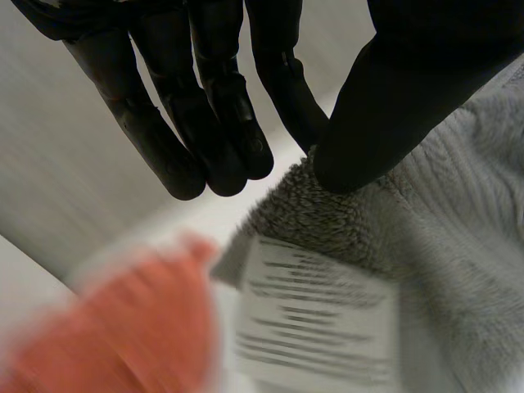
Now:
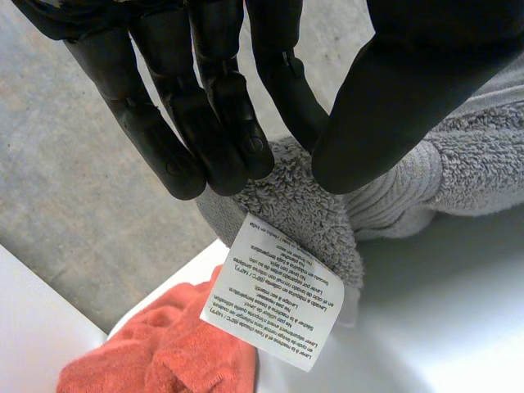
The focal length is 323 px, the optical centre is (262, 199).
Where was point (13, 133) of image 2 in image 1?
out of view
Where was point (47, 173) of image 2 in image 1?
out of view
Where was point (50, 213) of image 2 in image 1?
out of view
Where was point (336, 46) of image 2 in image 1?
out of view
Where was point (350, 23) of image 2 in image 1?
out of view
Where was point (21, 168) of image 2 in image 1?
out of view
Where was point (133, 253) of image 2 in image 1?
[82, 193]
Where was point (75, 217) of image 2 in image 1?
[11, 149]
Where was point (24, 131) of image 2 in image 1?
out of view
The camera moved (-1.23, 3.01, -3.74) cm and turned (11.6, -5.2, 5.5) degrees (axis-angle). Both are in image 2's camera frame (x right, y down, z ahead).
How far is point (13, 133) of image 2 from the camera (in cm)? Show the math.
In image 1: out of view, so can't triangulate
Estimated depth ≈ 51.1 cm
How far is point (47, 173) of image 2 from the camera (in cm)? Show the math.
In image 1: out of view, so can't triangulate
Estimated depth ≈ 53.8 cm
